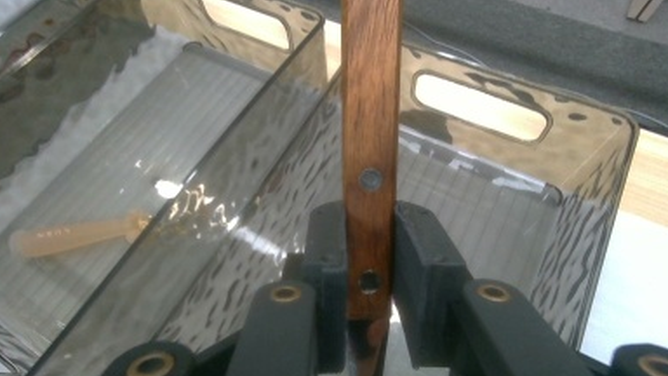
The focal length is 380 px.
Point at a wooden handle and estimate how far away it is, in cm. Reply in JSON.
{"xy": [369, 202], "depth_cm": 8.6}
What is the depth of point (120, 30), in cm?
29.6
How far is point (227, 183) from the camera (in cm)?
22.1
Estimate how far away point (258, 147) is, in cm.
23.3
